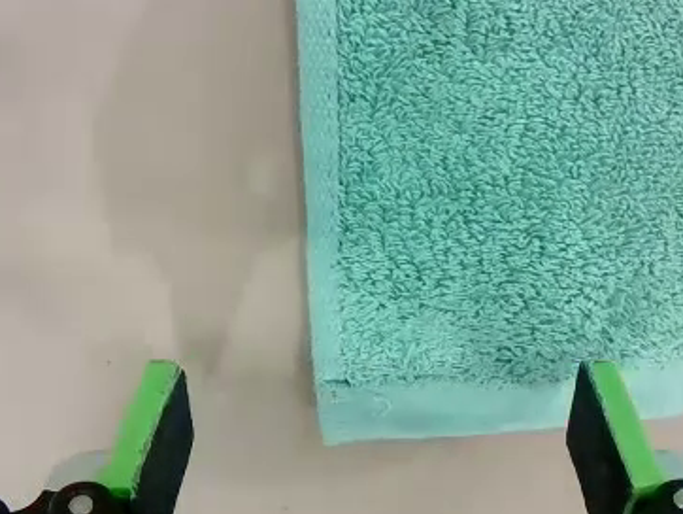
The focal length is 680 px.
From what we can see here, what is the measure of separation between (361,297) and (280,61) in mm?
53

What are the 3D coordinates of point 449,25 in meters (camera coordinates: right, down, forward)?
(0.020, -0.042, 0.120)

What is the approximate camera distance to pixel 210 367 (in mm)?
158

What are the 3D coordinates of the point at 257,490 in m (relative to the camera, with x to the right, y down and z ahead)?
(-0.023, 0.064, 0.179)

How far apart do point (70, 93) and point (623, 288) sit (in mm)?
127

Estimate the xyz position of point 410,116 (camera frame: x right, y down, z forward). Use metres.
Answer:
(0.013, -0.027, 0.128)

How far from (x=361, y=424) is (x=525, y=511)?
0.06 meters

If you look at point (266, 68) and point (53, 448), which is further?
point (53, 448)

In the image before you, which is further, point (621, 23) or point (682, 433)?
point (682, 433)

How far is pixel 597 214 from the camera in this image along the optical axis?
0.14m

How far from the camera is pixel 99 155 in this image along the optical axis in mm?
133

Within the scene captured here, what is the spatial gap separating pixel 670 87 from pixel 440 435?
0.10m

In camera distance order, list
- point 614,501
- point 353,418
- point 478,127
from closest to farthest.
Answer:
point 614,501, point 478,127, point 353,418

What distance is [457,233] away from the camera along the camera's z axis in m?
0.14

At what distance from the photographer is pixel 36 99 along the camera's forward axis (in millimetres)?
126

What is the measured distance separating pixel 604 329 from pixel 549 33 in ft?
0.23

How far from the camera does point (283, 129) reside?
0.13 meters

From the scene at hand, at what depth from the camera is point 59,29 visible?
0.393 feet

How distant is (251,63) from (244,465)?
10.4 cm

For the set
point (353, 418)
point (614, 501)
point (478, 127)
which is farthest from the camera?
point (353, 418)

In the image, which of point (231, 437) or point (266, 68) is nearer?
point (266, 68)

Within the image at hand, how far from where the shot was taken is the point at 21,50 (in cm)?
12.1

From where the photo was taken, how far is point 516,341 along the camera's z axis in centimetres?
15.4
